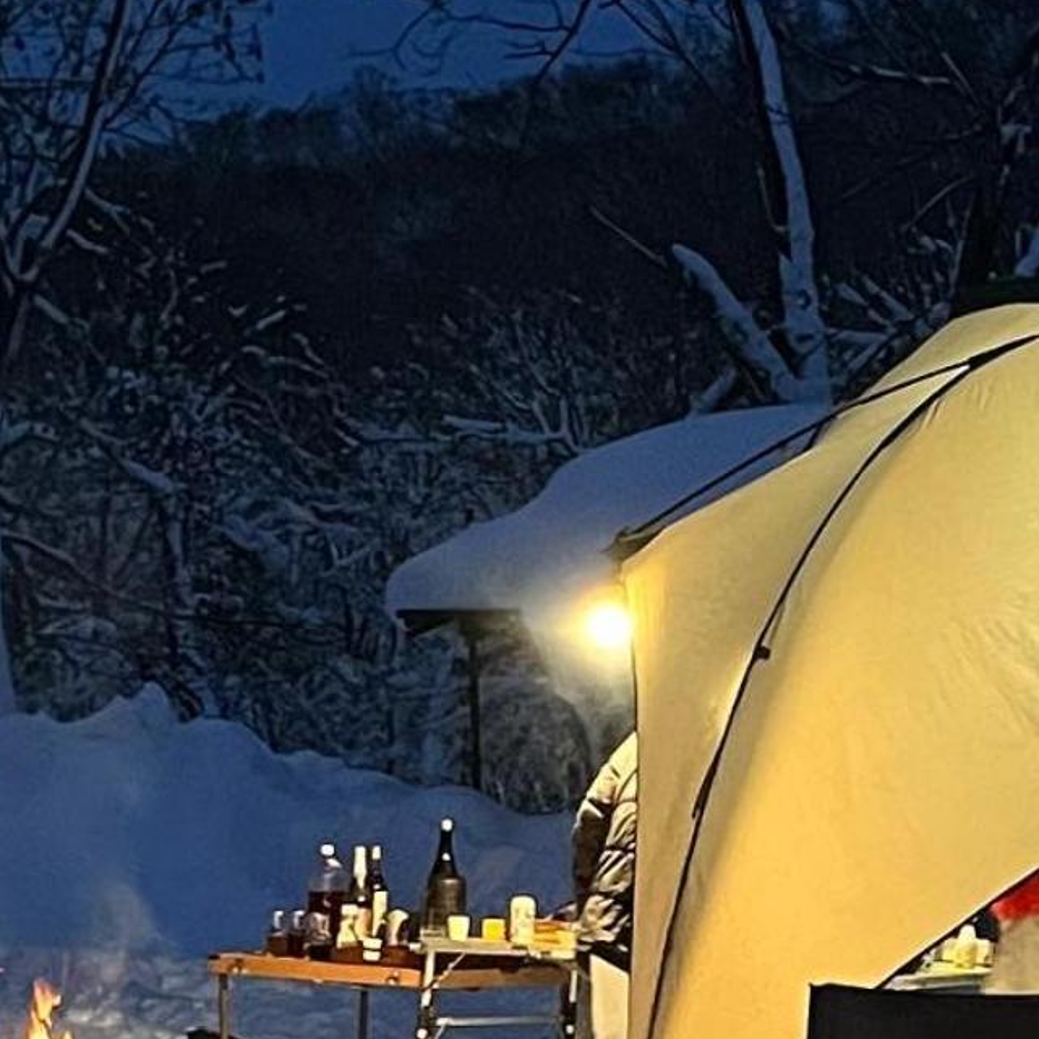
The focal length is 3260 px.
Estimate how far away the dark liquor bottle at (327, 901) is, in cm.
950.0
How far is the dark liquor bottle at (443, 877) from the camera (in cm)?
940.6
